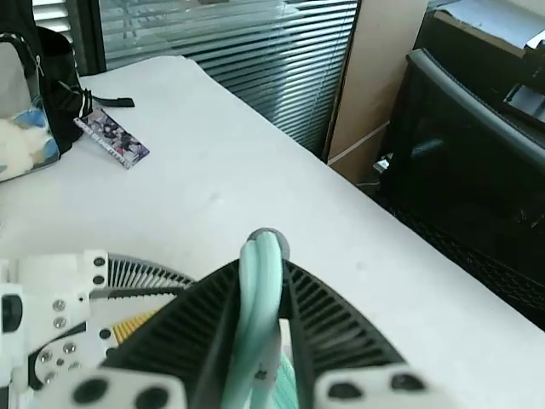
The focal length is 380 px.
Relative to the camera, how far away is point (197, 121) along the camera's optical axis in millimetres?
655

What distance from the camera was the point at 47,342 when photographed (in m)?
0.181

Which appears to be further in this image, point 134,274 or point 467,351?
point 467,351

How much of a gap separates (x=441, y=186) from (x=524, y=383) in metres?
0.328

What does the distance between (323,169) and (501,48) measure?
0.998 metres

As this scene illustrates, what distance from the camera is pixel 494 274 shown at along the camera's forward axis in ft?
2.218

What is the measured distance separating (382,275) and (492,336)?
0.148 m

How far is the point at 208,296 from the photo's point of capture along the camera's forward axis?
0.110 meters

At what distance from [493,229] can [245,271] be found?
62.8cm

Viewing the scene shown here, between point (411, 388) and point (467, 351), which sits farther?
point (467, 351)

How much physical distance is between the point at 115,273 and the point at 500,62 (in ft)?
4.663

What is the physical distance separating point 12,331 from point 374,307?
0.389m

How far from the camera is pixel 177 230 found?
49.6 centimetres

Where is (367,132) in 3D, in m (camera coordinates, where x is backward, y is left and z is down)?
(-1.378, -0.310, -0.259)

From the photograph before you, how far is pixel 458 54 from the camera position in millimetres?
1339

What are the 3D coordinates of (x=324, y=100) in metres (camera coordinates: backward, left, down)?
(-1.286, -0.147, -0.350)

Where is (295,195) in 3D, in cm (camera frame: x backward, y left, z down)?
(-57.9, -2.3, -1.4)

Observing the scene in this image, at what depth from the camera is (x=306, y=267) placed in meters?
0.494

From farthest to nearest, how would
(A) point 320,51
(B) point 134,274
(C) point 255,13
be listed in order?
(A) point 320,51
(C) point 255,13
(B) point 134,274

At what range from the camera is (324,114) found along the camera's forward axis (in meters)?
1.328

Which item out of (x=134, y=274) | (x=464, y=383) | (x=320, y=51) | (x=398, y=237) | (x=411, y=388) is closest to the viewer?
(x=411, y=388)

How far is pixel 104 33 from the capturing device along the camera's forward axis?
0.695m

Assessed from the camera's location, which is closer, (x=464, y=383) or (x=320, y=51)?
(x=464, y=383)
